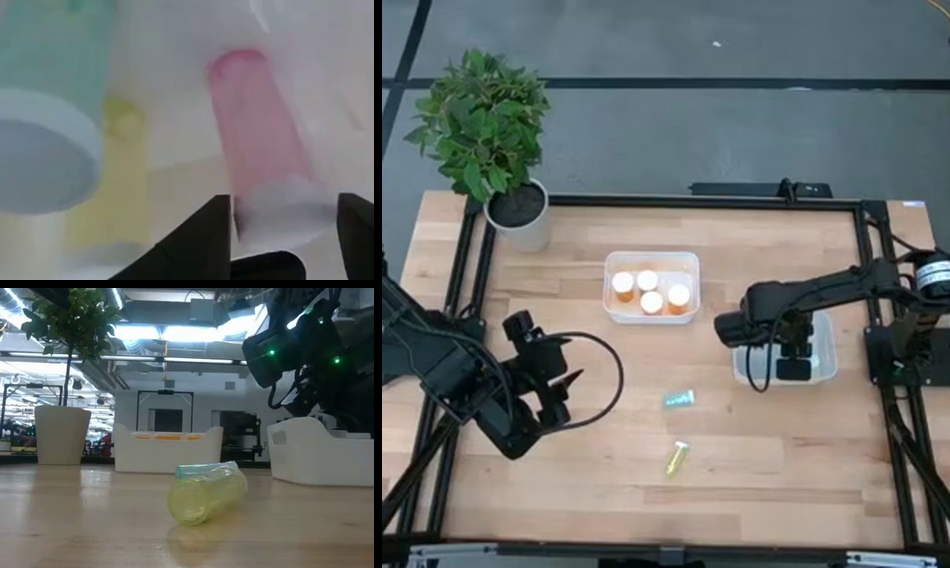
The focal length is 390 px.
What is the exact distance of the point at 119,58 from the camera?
0.439 feet

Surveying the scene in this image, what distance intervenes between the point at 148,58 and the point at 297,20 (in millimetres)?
51

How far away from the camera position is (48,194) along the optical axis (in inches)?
3.09

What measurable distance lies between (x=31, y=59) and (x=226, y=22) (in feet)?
0.227

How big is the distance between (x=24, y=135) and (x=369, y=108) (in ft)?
0.470

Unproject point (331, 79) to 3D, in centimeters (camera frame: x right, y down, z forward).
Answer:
(5.7, -2.4, 14.9)

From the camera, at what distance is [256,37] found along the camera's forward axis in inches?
5.18

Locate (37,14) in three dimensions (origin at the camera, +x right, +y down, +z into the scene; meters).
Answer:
(-0.031, -0.027, 0.091)

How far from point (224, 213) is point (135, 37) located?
0.065m

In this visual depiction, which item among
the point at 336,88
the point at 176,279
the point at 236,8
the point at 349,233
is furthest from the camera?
the point at 336,88

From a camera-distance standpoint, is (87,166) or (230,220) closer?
(87,166)

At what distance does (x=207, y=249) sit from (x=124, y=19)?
77mm

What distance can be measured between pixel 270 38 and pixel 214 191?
0.272ft

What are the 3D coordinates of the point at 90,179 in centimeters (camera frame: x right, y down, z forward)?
(-1.7, 0.7, 7.7)

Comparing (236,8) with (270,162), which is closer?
(270,162)

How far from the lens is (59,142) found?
7.0cm

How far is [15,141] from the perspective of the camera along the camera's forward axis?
0.069 meters

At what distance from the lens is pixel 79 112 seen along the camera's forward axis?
72mm

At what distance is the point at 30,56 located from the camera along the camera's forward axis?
7.7 cm

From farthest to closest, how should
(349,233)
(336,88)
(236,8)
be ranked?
(336,88) > (236,8) > (349,233)

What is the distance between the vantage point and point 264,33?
13.0 cm

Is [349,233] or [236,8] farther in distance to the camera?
[236,8]

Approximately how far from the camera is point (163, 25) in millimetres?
127
